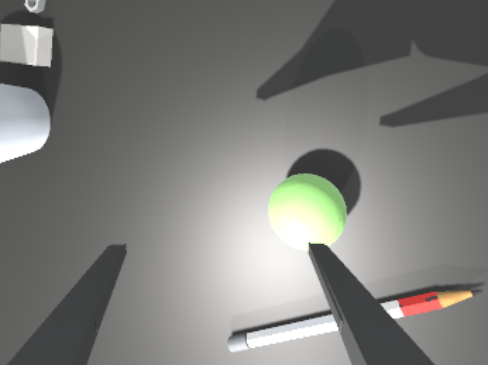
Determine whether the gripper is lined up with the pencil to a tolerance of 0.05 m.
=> Nope.
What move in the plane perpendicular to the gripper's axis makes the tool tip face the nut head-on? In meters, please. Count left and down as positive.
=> +0.138, -0.091
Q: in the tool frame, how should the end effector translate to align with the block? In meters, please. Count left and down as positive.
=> +0.137, -0.062
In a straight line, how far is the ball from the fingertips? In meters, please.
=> 0.063
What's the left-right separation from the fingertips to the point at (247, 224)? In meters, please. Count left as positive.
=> -0.020
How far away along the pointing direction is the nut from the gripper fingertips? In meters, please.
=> 0.181
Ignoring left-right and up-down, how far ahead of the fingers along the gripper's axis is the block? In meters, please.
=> 0.160
